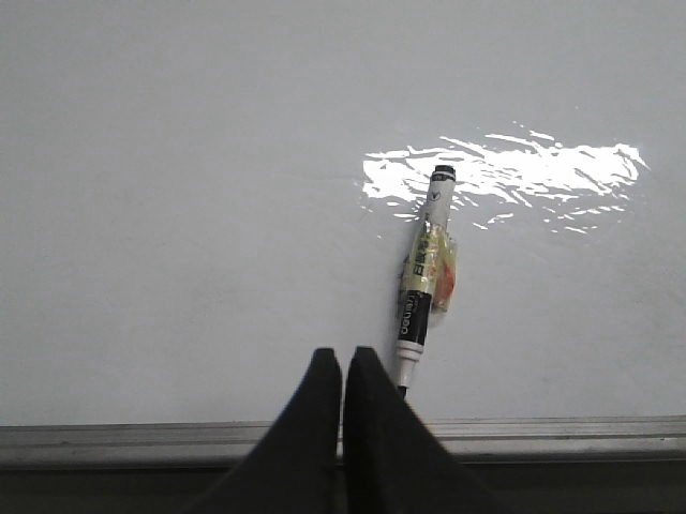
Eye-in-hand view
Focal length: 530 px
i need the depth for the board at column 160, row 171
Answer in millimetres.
It's roughly 338 millimetres from the lens.
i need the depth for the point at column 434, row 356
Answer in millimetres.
It's roughly 298 millimetres from the lens.
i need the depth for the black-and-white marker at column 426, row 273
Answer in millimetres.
It's roughly 291 millimetres from the lens.
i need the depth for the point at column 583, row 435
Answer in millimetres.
It's roughly 283 millimetres from the lens.
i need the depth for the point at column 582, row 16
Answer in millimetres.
It's roughly 397 millimetres from the lens.
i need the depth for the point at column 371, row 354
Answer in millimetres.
It's roughly 109 millimetres from the lens.
